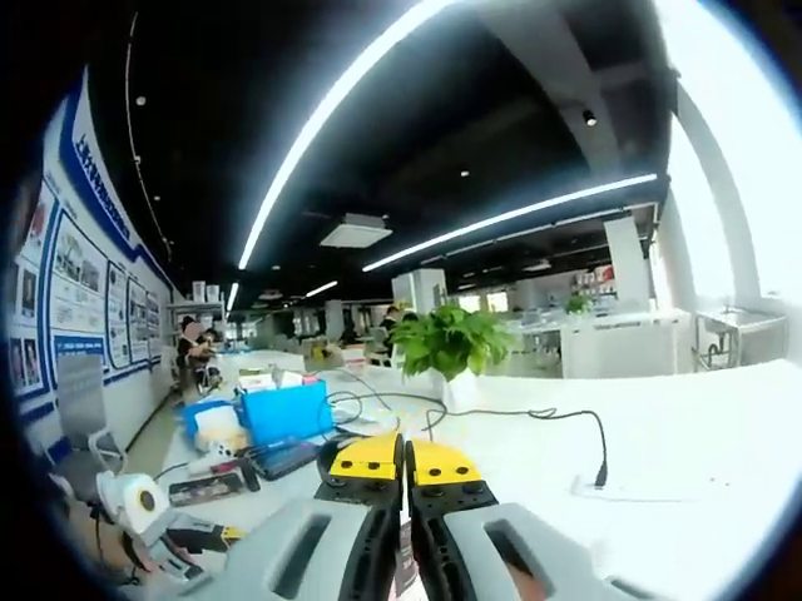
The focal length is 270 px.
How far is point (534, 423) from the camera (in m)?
0.539
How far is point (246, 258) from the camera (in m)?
4.347
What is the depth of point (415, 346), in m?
0.713
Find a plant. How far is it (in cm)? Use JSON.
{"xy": [453, 341], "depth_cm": 72.3}
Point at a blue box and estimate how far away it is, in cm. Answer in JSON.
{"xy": [296, 412], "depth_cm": 55.7}
